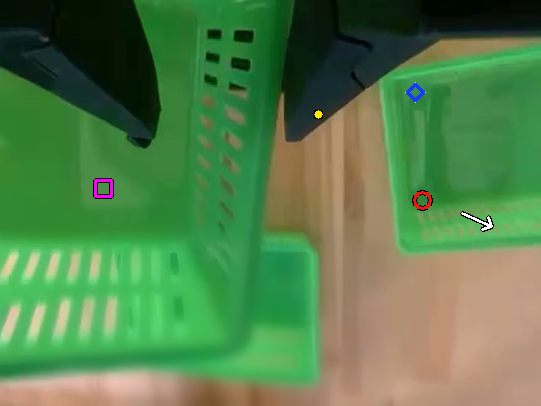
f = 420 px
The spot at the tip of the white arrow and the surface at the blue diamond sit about 0.103 metres from each other.
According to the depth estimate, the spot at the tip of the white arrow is 0.272 metres from the camera.
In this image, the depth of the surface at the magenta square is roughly 0.164 metres.
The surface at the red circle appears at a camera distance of 0.308 metres.
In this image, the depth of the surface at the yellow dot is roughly 0.087 metres.
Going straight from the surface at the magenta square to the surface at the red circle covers 0.229 metres.
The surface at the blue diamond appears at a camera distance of 0.290 metres.
